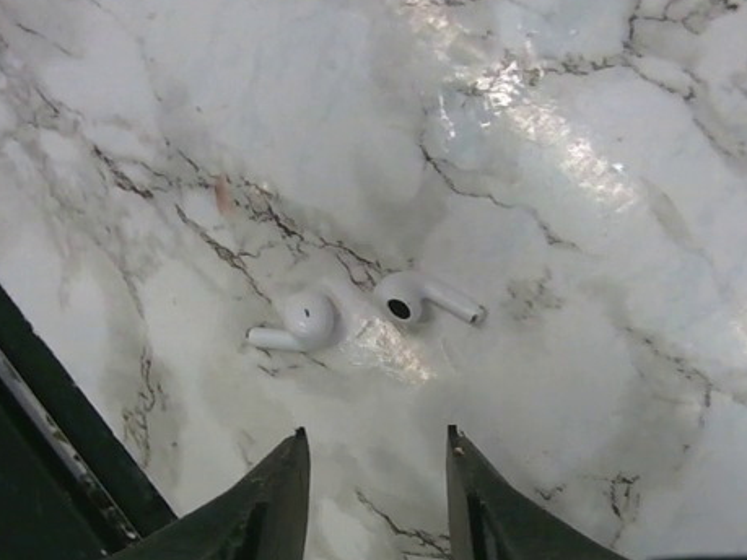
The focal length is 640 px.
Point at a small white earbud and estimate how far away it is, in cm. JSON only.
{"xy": [404, 292], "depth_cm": 18.3}
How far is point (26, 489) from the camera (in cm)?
24.5
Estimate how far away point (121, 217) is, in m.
0.222
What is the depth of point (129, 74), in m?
0.215
